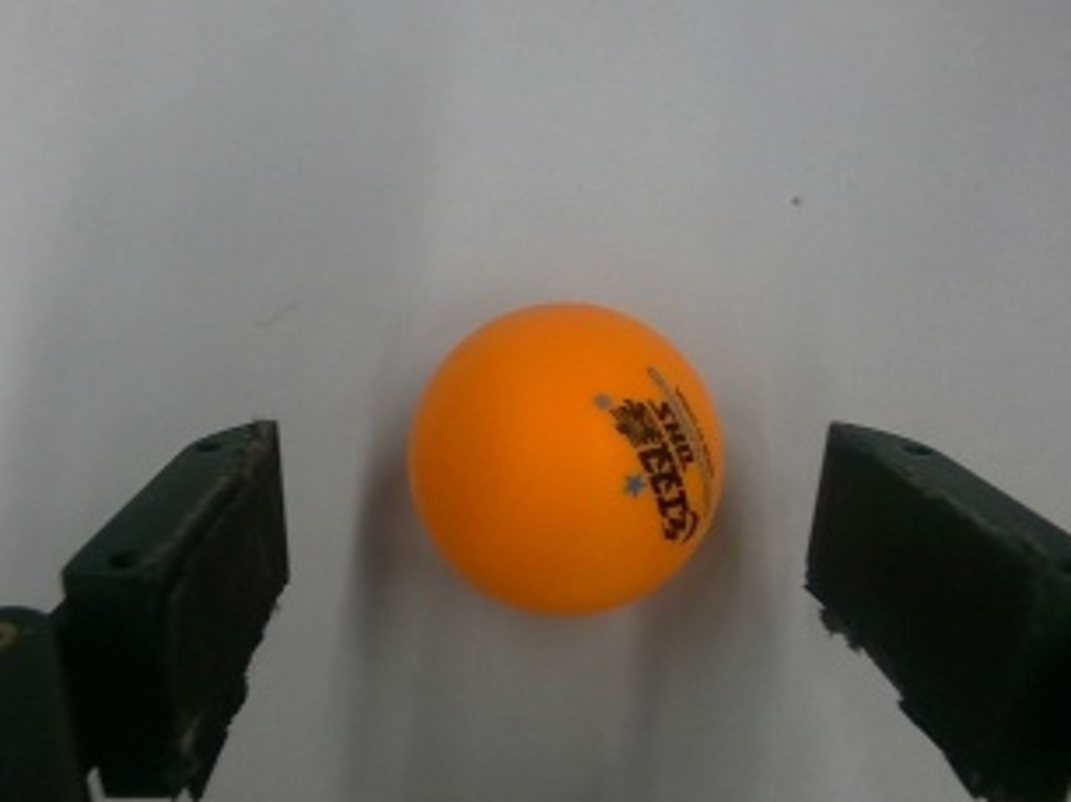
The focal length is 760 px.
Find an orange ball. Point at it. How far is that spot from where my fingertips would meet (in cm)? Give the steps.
Where the fingertips would meet: at (547, 470), depth ≈ 11.4 cm
Orange ball: at (572, 460), depth ≈ 8.2 cm
Forward = object depth − fingertip depth = 8.2 − 11.4 = -3.2 cm
Right of the fingertips ≈ 0.0 cm
Down from the fingertips ≈ -0.3 cm
Distance = √(forward² + right² + down²) = √((-3.2)² + 0.0² + (-0.3)²) = 3.2 cm
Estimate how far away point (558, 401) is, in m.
0.083
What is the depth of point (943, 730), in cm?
7.1
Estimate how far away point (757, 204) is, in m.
0.124
